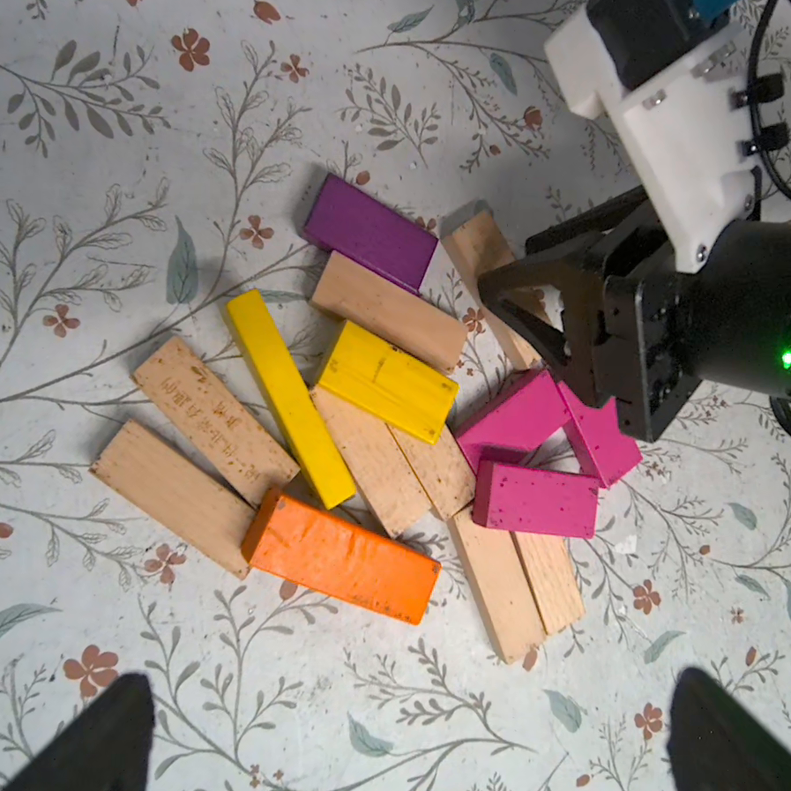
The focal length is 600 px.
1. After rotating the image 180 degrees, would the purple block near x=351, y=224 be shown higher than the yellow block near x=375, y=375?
no
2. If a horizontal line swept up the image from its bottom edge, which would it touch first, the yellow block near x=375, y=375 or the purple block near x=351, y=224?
the yellow block
